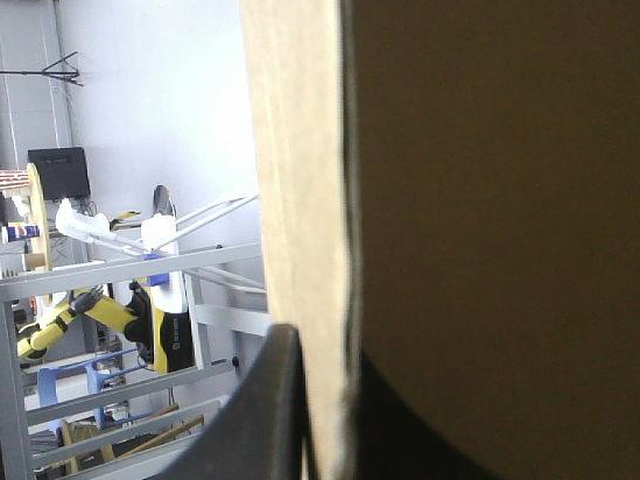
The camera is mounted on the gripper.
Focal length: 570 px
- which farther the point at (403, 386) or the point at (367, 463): the point at (403, 386)
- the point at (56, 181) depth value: 371.8cm
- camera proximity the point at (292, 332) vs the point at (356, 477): the point at (356, 477)
